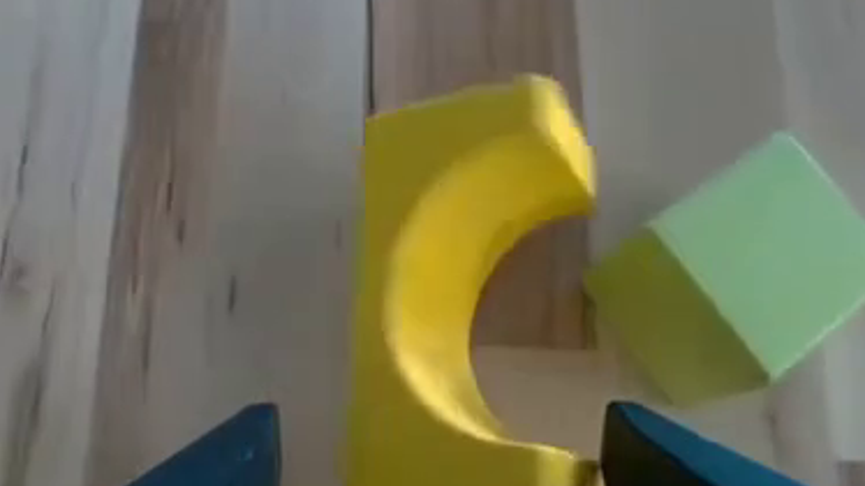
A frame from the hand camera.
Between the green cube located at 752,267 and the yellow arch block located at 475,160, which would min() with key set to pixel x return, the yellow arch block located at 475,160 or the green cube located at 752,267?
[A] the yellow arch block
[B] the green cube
[A]
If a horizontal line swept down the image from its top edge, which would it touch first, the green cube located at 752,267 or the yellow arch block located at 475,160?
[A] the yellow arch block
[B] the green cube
[A]
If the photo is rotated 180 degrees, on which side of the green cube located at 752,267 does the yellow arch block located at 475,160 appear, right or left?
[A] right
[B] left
[A]
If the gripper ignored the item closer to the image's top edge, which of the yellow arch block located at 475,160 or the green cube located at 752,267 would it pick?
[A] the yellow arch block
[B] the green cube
[B]
